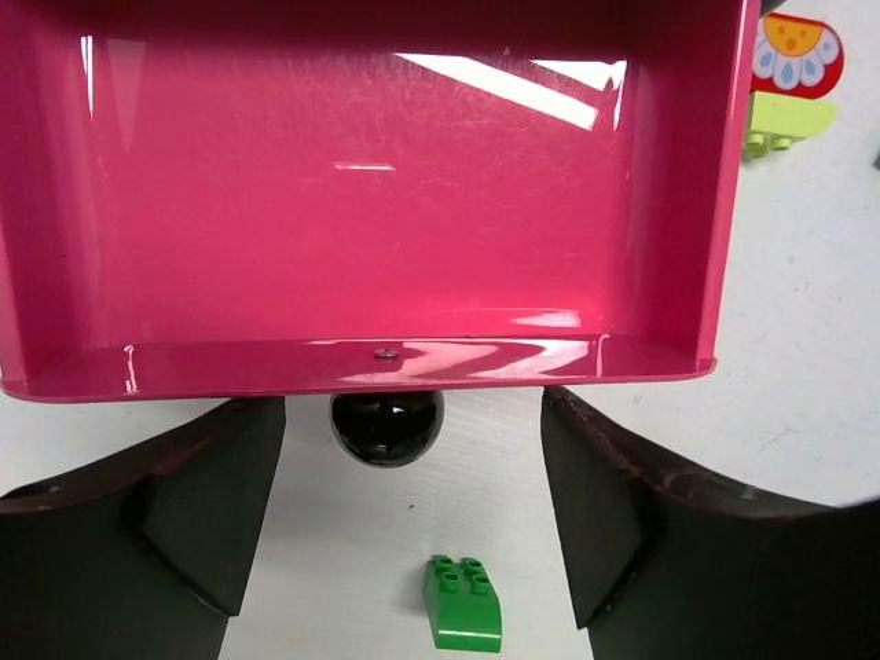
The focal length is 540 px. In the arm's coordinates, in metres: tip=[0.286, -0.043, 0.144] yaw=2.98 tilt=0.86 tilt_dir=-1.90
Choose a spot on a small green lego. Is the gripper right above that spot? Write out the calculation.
Small green lego: pixel (462, 605)
Where the gripper would land: (407, 393)
Gap right in the image ≈ 0.041 m
Gap up in the image ≈ -0.118 m
Image right, in the arm's axes = (cos(yaw), sin(yaw)) = (cos(2.98), sin(2.98)) = (-0.987, 0.161)
Image up, in the arm's axes = (-sin(yaw), cos(yaw)) = (-0.161, -0.987)
Move = gap right × image right + gap up × image up = 0.041 × (-0.987, 0.161) + (-0.118) × (-0.161, -0.987) = (-0.021, 0.123) m
Goal = tip + move = (0.286, -0.043) + (-0.021, 0.123) = (0.265, 0.080) m
Length of the move = √((-0.021)² + 0.123²) = 0.125 m
Lined up (within 0.02 m)? 0.125 ≥ 0.02, so no
